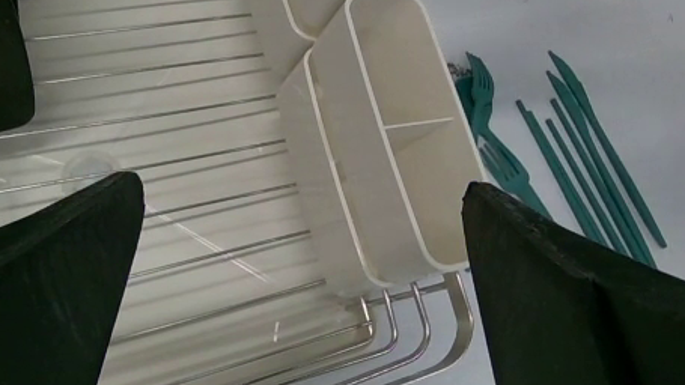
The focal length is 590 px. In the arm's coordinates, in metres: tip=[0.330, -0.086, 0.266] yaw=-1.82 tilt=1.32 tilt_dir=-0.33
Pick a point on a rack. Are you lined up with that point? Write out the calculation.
Rack: at (235, 348)
Where the gripper would land if it went straight down: (205, 305)
Error right in the picture ≈ 0.020 m
Error up in the picture ≈ -0.023 m
Picture right, in the arm's axes = (cos(yaw), sin(yaw)) = (cos(-1.82), sin(-1.82)) = (-0.247, -0.969)
Picture up, in the arm's axes = (-sin(yaw), cos(yaw)) = (0.969, -0.247)
Move = error right × picture right + error up × picture up = 0.020 × (-0.247, -0.969) + (-0.023) × (0.969, -0.247) = (-0.027, -0.014) m
Target = tip + move = (0.330, -0.086) + (-0.027, -0.014) = (0.303, -0.100) m
Distance to move = √((-0.027)² + (-0.014)²) = 0.030 m
Lined up (within 0.02 m)? 0.030 ≥ 0.02, so no
